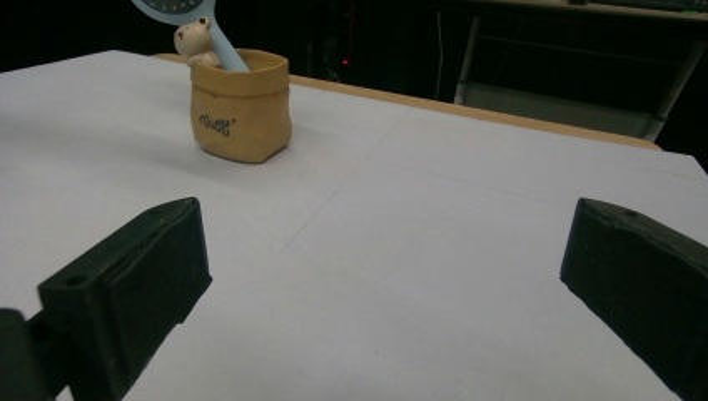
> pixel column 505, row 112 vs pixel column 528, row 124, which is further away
pixel column 505, row 112
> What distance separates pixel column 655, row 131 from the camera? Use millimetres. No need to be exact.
1337 mm
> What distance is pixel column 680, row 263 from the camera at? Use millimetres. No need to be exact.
64 mm
